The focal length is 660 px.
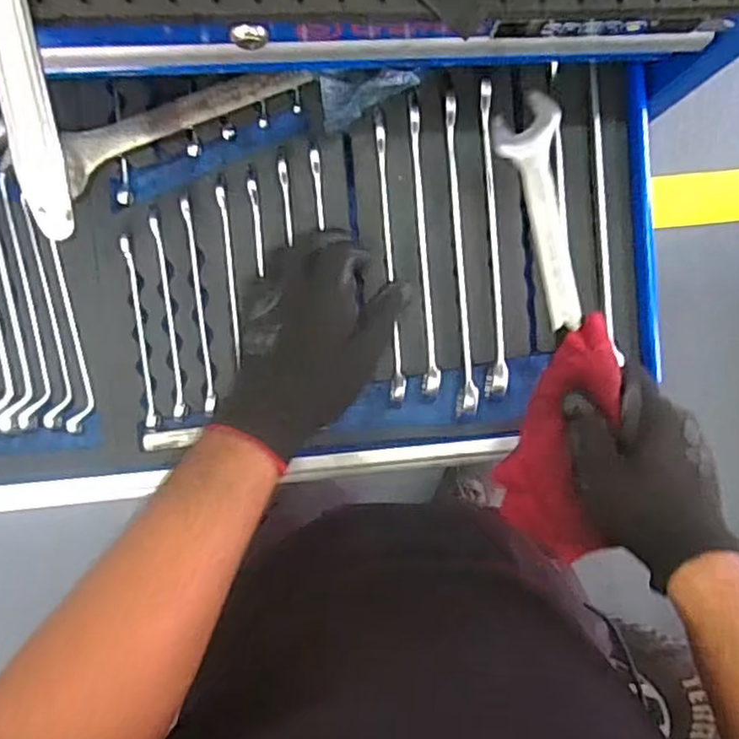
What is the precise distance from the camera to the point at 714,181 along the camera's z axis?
132.6cm

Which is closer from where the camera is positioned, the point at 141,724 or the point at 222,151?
the point at 141,724

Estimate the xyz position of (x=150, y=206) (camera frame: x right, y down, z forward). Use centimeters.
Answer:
(-16.6, -12.5, 52.5)

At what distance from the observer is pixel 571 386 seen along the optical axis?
1.355 ft

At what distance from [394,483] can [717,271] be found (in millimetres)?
832

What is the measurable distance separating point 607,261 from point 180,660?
16.67 inches

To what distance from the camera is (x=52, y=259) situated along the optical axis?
0.53 meters

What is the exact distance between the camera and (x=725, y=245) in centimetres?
134.5

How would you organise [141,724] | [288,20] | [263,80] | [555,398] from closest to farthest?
[141,724], [288,20], [555,398], [263,80]

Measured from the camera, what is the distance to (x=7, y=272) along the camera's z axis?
0.53 metres

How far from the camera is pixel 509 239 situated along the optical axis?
531 mm

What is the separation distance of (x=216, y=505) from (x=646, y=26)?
1.273 ft

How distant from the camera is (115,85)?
0.53m

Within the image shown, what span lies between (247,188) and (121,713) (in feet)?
1.20

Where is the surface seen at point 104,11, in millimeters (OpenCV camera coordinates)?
(-141, -191, 372)

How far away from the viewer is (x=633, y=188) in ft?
1.75

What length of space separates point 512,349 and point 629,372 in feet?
0.47

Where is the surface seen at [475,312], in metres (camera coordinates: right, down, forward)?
(0.087, -0.046, 0.531)

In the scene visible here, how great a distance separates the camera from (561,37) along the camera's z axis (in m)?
0.41

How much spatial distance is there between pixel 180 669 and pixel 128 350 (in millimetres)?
260

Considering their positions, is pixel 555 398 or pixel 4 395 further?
pixel 4 395

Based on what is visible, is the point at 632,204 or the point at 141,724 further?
the point at 632,204

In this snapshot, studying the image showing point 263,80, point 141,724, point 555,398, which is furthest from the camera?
point 263,80
